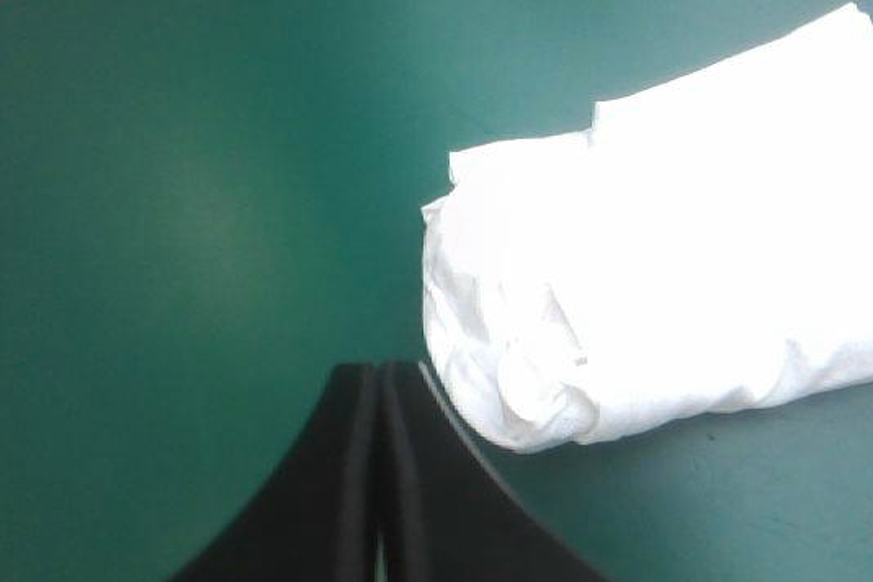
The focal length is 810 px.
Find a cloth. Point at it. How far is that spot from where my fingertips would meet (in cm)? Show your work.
Where the fingertips would meet: at (383, 420), depth ≈ 12.0 cm
Cloth: at (685, 257), depth ≈ 40.8 cm
Ahead = object depth − fingertip depth = 40.8 − 12.0 = 28.8 cm
Right of the fingertips ≈ 15.6 cm
Down from the fingertips ≈ -0.7 cm
Distance = √(ahead² + right² + down²) = √(28.8² + 15.6² + (-0.7)²) = 32.8 cm
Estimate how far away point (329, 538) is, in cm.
7.3
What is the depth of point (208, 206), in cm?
51.5
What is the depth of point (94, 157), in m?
0.560
